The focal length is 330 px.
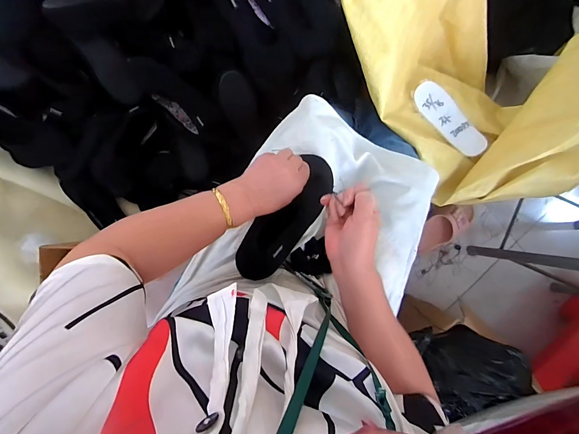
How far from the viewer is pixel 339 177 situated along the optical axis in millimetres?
632

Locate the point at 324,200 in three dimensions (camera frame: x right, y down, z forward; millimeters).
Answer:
(49, -23, 466)

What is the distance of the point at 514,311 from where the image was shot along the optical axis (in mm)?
1140

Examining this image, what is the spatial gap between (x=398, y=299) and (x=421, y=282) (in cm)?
51.7

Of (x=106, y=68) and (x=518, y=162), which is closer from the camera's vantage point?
(x=518, y=162)

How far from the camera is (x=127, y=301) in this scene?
11.67 inches

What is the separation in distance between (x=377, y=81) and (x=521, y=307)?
37.75 inches

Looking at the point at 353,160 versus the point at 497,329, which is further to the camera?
the point at 497,329

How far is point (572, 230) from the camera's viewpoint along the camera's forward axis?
108.3 cm

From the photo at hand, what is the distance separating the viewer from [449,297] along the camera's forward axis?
1060 mm

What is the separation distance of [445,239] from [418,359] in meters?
0.684

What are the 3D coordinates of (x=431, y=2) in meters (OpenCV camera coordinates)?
(0.308, -0.465, 0.719)

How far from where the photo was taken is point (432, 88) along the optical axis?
722 millimetres

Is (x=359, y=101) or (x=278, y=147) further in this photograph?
(x=359, y=101)

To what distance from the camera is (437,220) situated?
99.8 cm

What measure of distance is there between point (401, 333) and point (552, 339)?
1007 millimetres

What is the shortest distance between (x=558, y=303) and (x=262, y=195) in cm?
110.5

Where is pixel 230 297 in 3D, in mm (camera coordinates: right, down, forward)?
(-52, 72, 294)

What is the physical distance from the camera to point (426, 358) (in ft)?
2.138

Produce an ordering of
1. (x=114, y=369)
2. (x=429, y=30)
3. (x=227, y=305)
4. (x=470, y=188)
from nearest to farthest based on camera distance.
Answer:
(x=114, y=369), (x=227, y=305), (x=470, y=188), (x=429, y=30)

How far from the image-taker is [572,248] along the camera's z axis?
3.649 feet

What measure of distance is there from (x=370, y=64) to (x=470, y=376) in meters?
0.650

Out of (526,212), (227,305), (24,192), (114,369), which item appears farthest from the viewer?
(526,212)
